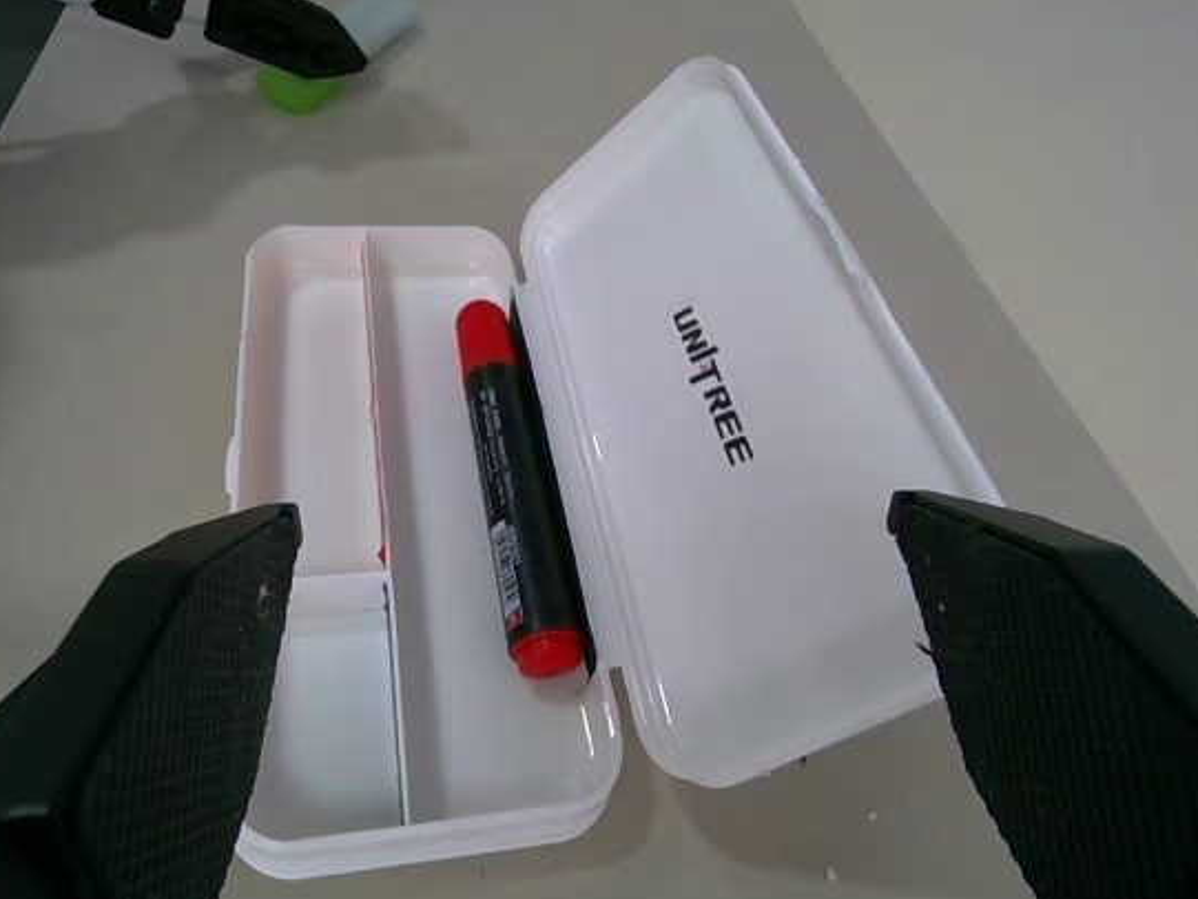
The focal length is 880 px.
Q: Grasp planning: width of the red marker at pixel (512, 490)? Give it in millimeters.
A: 19 millimeters
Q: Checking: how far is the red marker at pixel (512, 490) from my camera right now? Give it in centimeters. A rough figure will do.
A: 23 centimeters
